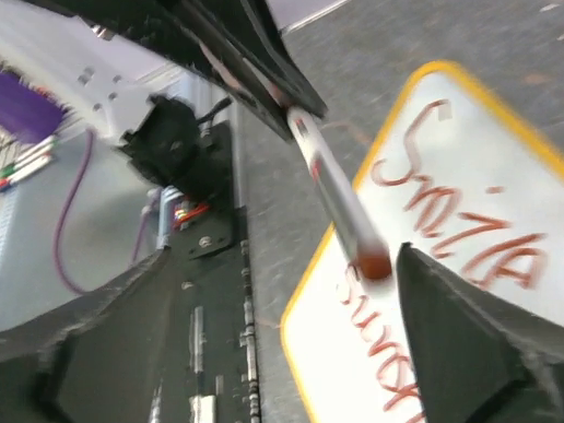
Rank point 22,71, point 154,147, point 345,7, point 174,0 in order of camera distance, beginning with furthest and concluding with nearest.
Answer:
point 345,7
point 154,147
point 22,71
point 174,0

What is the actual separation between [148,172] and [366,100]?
262mm

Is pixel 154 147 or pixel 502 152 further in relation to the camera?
pixel 154 147

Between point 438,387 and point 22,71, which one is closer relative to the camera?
point 438,387

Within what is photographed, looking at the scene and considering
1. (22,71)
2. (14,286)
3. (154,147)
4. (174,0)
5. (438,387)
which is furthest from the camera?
(14,286)

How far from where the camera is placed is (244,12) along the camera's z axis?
6.44 inches

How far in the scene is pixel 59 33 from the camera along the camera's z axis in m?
0.42

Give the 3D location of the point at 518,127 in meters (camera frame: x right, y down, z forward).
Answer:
(0.109, -0.039, 0.214)

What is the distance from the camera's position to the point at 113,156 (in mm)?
761

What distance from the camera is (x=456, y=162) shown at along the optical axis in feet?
0.81

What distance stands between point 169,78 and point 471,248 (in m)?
0.66

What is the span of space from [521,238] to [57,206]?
73.7 cm

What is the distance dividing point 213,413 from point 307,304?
16.2cm

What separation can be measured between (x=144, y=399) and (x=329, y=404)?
10.70 inches

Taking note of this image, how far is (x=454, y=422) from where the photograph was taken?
0.10 metres

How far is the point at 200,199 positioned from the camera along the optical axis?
582 mm

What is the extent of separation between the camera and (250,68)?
178 mm

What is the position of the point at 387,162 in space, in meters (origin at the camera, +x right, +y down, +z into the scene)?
(0.067, -0.031, 0.297)

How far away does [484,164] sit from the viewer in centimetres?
23.2

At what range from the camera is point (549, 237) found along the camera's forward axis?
7.94 inches

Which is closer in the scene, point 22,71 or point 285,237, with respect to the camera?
point 22,71

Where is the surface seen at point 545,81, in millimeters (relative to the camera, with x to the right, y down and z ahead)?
(255, -126, 445)

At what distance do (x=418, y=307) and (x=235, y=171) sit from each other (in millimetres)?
491
